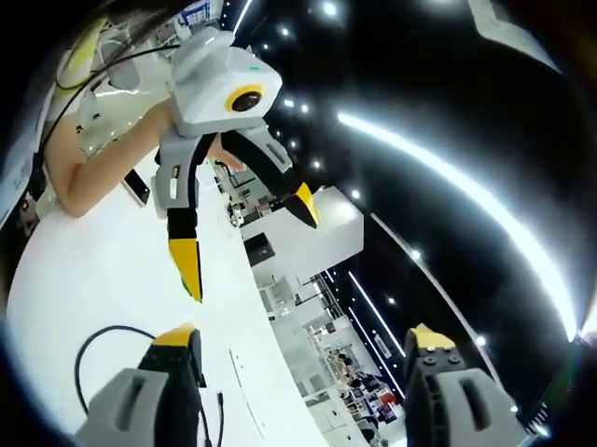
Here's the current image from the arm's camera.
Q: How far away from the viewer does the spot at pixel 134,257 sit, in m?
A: About 0.341 m.
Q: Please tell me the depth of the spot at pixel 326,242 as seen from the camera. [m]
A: Close to 3.667 m.
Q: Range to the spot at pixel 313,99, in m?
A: Maybe 3.520 m.
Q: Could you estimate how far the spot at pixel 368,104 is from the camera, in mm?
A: Approximately 2431 mm.
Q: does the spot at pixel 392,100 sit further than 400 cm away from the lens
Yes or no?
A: no
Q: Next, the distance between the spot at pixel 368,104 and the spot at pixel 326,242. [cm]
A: That's roughly 257.9 cm.
